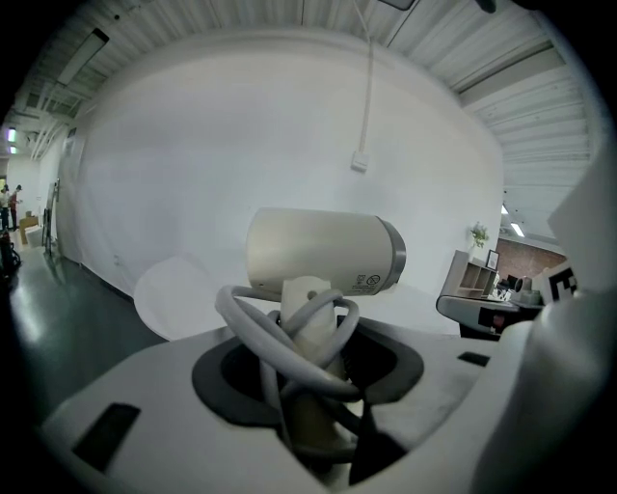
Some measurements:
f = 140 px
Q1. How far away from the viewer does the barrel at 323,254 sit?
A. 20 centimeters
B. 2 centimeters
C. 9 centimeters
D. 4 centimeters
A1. C

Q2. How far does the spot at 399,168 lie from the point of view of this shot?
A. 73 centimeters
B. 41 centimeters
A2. A

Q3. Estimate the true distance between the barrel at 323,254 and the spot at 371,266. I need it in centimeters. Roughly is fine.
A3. 4 centimeters.

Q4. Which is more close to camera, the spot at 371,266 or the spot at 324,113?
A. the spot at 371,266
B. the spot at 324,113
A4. A

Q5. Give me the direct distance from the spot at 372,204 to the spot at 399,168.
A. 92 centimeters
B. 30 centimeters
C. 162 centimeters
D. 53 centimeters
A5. B

